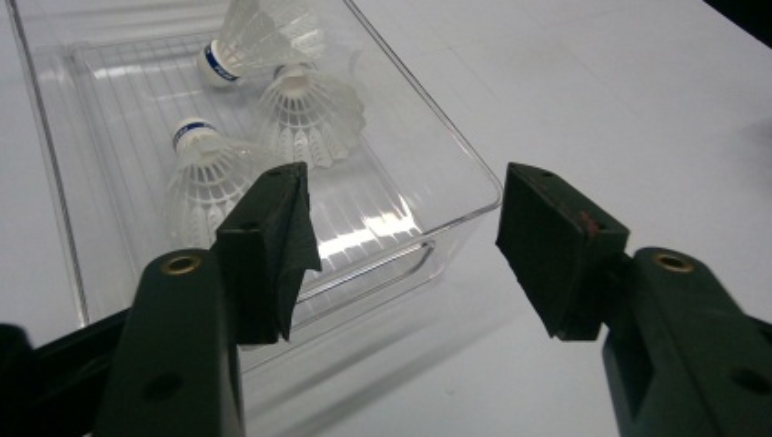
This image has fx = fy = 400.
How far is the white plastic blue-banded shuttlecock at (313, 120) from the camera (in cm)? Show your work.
Physical span ≈ 6.3 cm
Opposite edges: (265, 95), (356, 143)
Apparent span = √((356 - 265)² + (143 - 95)²) = 103 px
Depth = focal length × physical span / apparent span = 400 × 6.3 / 103 = 24.5 cm
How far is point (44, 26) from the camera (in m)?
0.270
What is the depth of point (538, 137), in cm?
30.9
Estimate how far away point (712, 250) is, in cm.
28.1
